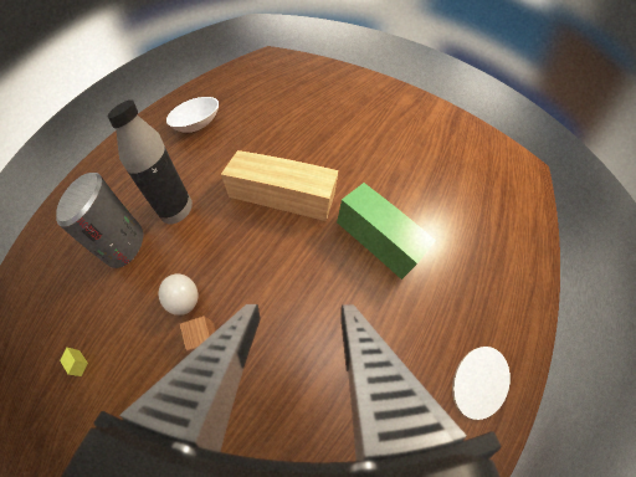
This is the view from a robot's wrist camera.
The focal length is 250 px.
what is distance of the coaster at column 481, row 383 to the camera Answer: 8.0 inches
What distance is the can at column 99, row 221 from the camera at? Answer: 7.5 inches
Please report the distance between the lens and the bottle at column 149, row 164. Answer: 8.2 inches
